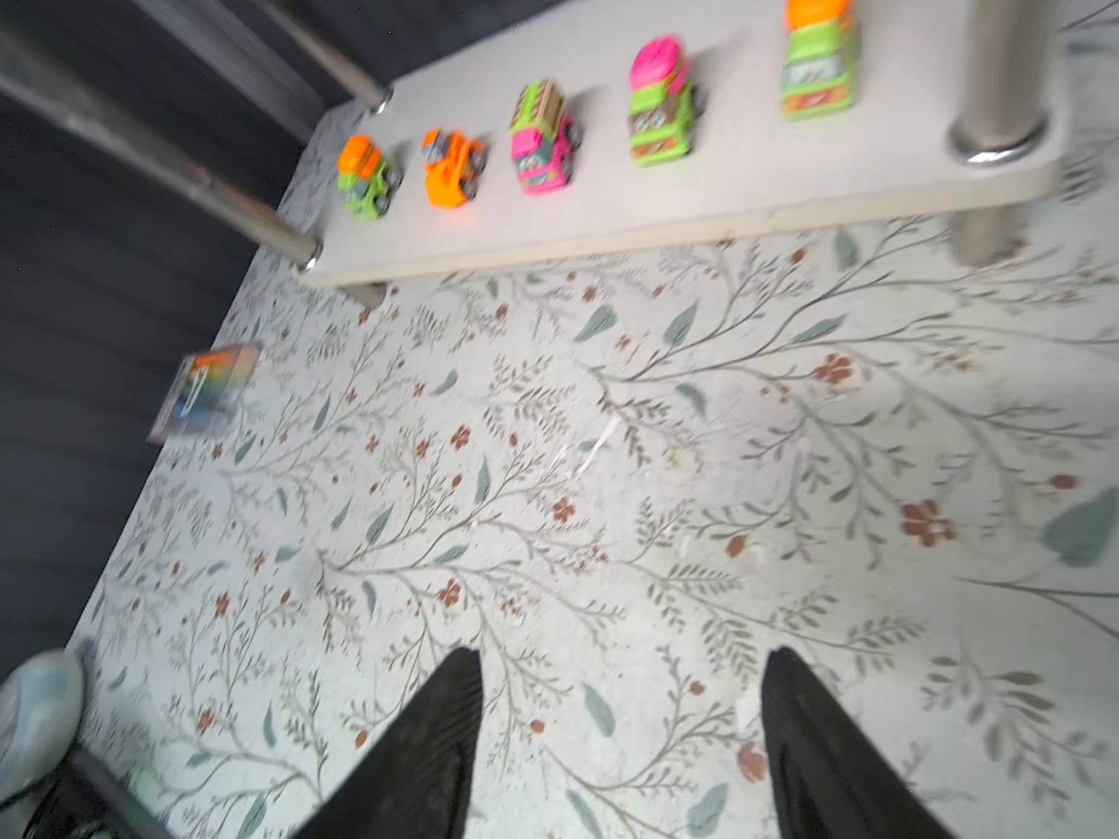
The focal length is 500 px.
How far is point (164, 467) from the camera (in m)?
0.540
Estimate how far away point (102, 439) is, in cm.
57.5
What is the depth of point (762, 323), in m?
0.274
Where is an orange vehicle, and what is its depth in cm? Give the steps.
Position in the image: (452, 152)
Edge pixels: (453, 131), (453, 207)
Size in pixels = 207 − 131 = 76 px
Actual size ≈ 4.7 cm
Depth = focal length × actual size / size in pixels = 500 × 4.7 / 76 = 30.9 cm
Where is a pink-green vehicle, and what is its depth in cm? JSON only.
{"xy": [542, 128], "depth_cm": 27.1}
